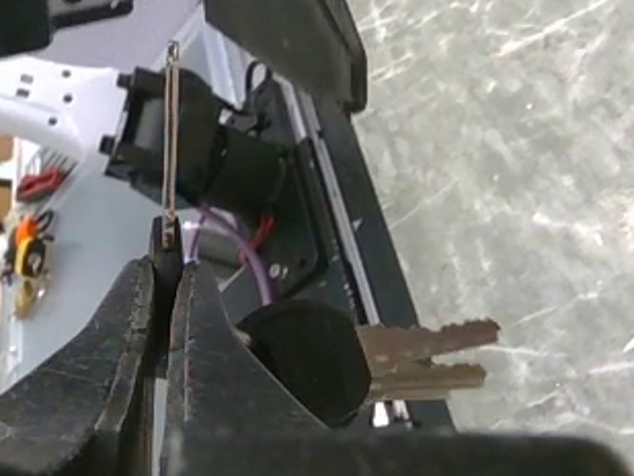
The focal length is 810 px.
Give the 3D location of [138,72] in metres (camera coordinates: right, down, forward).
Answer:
(-0.121, -0.112, 0.532)

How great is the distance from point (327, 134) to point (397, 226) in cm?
12.1

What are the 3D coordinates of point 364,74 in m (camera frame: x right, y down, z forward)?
(0.009, -0.031, 0.153)

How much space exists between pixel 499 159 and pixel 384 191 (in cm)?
9.1

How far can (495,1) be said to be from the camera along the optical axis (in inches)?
20.44

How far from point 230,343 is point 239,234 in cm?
52.0

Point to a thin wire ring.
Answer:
(171, 132)

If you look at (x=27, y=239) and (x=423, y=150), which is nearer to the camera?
(x=423, y=150)

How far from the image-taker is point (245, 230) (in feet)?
2.08

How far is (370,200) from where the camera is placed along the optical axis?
21.98 inches

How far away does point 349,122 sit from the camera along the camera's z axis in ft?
1.97

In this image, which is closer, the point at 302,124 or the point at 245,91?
the point at 302,124

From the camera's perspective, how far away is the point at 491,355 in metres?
0.45

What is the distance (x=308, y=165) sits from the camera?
2.017ft

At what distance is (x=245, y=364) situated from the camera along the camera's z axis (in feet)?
0.32

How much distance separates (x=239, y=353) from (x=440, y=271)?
402mm

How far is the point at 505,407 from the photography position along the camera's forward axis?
0.43 metres

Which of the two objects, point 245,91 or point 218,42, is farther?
point 218,42
